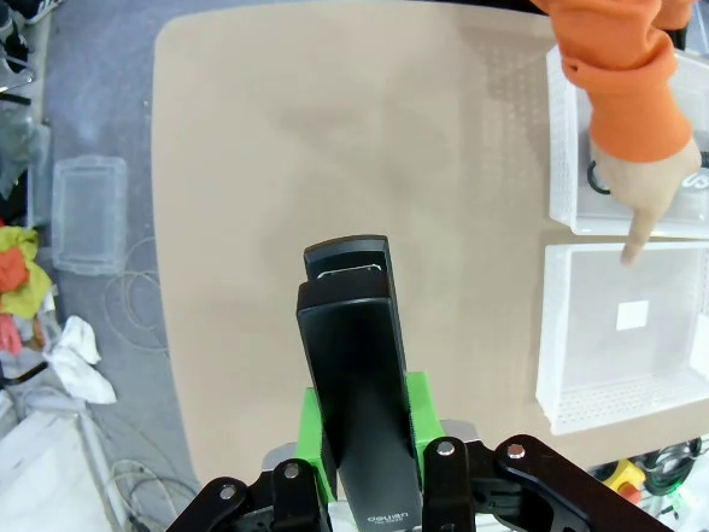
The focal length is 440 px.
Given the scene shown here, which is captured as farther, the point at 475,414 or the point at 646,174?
the point at 475,414

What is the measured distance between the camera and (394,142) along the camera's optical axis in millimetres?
442

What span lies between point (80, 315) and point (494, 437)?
1.437 metres

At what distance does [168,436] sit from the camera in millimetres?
1445

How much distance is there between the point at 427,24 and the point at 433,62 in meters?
0.044

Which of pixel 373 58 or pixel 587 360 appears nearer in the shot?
pixel 373 58

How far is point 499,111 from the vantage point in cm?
43.8

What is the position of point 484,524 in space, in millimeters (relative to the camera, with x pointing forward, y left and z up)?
(697, -243, -482)

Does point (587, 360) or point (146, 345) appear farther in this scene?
point (146, 345)

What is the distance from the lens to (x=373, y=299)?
115 millimetres

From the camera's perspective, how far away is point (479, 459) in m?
0.104

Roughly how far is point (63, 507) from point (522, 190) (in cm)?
175.7

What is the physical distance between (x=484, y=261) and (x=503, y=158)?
0.115 m

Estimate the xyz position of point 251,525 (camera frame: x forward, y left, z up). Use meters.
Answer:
(0.094, 0.026, -0.065)

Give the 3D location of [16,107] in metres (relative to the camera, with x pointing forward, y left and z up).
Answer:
(1.170, 1.221, 0.584)

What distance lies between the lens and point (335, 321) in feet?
0.381

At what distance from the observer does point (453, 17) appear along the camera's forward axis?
41.7 cm

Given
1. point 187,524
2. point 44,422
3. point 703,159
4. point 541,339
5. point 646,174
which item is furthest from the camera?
point 44,422

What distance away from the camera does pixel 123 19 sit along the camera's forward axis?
1170mm

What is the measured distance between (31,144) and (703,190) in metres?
1.730

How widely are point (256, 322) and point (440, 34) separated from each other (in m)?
0.374

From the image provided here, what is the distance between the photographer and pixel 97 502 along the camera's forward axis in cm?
140.7

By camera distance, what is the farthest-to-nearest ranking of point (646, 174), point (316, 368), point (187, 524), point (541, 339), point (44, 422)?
point (44, 422), point (541, 339), point (646, 174), point (316, 368), point (187, 524)
